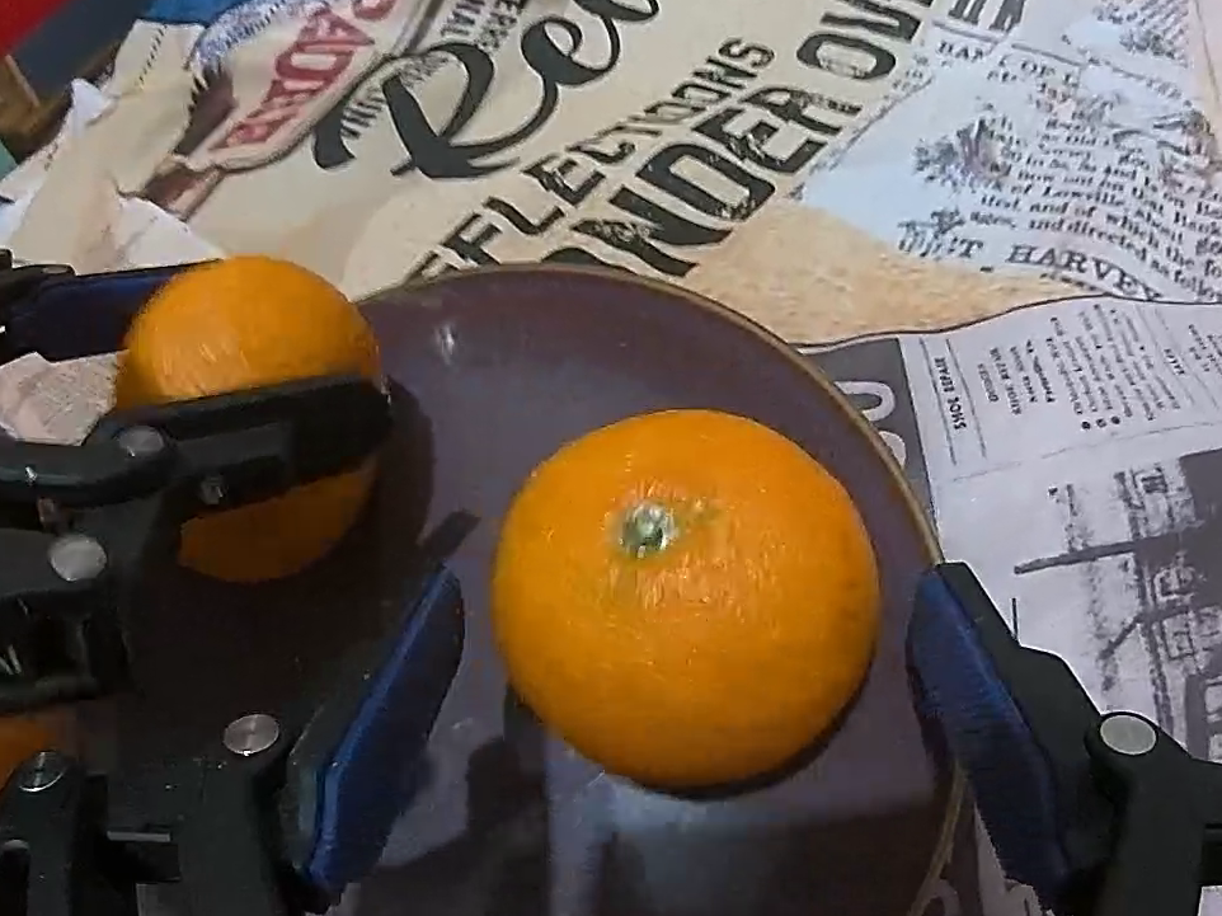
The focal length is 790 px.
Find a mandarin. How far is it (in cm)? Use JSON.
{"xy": [689, 593], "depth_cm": 10.9}
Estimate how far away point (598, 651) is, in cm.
10.9
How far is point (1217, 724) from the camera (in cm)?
12.2
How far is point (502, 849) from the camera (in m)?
0.127
